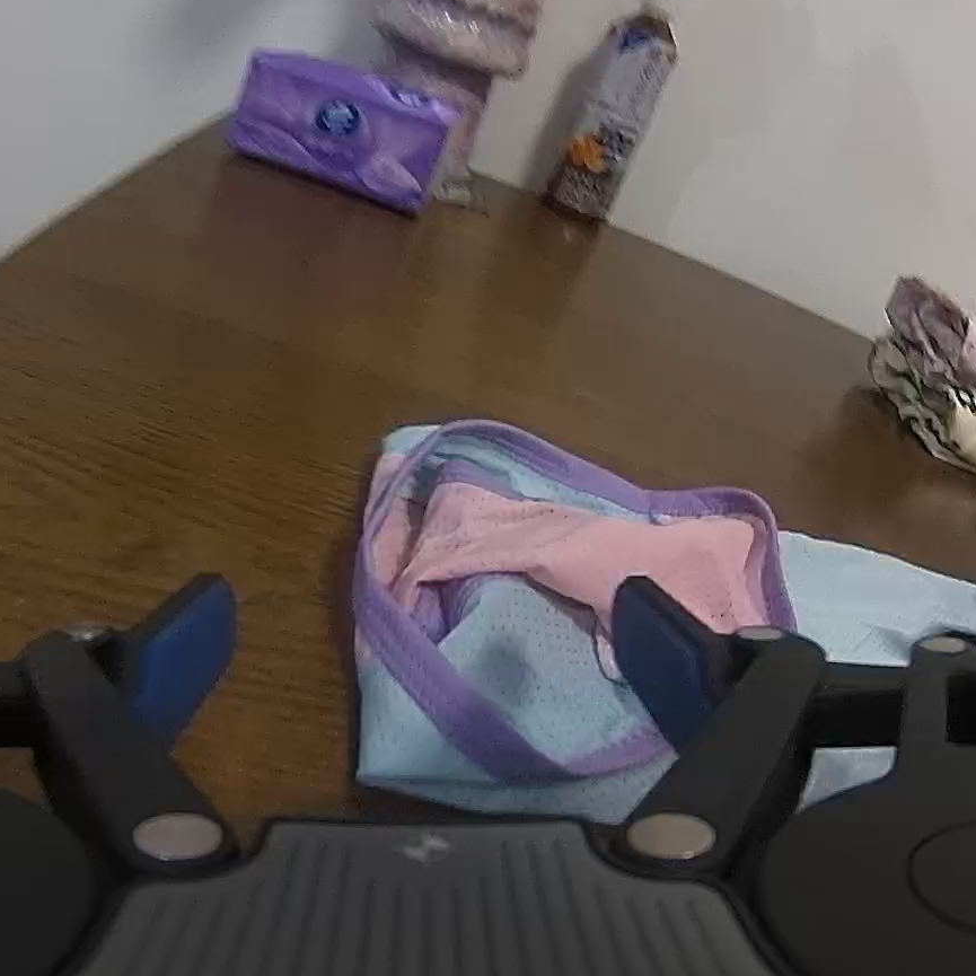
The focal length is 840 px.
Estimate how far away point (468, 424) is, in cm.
25.5
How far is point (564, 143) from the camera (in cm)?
73.7
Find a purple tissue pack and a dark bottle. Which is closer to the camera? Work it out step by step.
Purple tissue pack: pixel (344, 125), depth ≈ 49.7 cm
Dark bottle: pixel (615, 120), depth ≈ 65.6 cm
Depths: 49.7 < 65.6
Closer: purple tissue pack
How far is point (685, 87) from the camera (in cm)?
70.6
